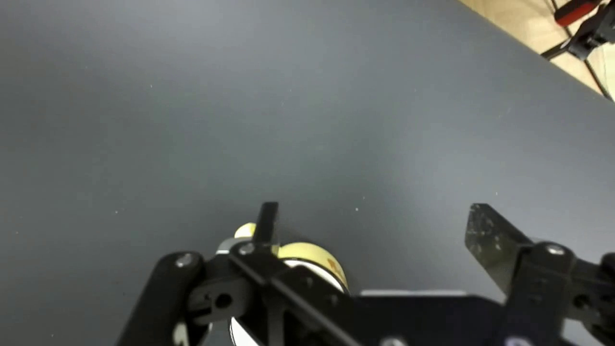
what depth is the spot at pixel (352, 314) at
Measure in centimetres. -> Estimated at 7.9 cm.
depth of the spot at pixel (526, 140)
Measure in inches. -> 12.9 in, roughly.
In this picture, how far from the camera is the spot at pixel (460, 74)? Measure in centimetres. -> 33.1 cm.
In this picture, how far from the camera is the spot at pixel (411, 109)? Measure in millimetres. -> Depth: 335 mm.
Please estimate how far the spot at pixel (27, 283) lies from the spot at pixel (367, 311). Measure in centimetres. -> roughly 42.9 cm
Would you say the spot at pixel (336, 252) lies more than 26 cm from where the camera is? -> yep
